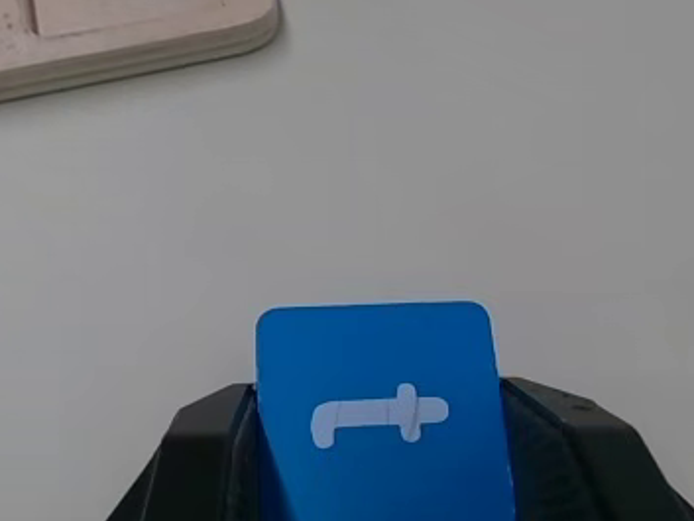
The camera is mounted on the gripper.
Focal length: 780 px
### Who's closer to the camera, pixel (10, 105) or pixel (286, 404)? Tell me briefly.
Between pixel (10, 105) and pixel (286, 404), the one that comes first in depth is pixel (286, 404).

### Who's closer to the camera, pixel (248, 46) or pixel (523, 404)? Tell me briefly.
Between pixel (248, 46) and pixel (523, 404), the one that comes first in depth is pixel (523, 404).

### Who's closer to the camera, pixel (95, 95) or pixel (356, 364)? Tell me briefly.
Between pixel (95, 95) and pixel (356, 364), the one that comes first in depth is pixel (356, 364).

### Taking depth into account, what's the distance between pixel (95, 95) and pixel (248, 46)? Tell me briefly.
A string stretched from pixel (95, 95) to pixel (248, 46) would measure 2.8 centimetres.

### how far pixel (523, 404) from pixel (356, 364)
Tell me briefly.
The estimated distance from pixel (356, 364) to pixel (523, 404) is 2.0 centimetres.

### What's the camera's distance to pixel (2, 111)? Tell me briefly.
Pixel (2, 111) appears at a camera distance of 13.2 centimetres.

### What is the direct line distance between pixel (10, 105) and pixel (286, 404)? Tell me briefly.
Measured point to point, pixel (10, 105) and pixel (286, 404) are 7.8 centimetres apart.

